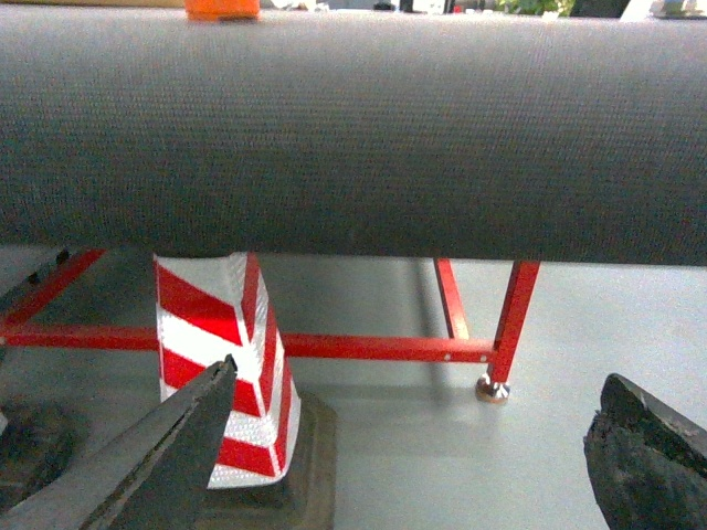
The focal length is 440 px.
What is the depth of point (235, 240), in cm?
16.6
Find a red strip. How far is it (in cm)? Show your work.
Location: (188, 303)
Endpoints: (158, 285), (238, 330)
Span in the image = √((238 - 158)² + (330 - 285)²) = 92 px
True span ≈ 11.8 cm
Depth = focal length × true span / span in the image = 440 × 11.8 / 92 = 56.4 cm
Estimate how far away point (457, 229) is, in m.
0.16
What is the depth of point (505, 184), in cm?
14.9
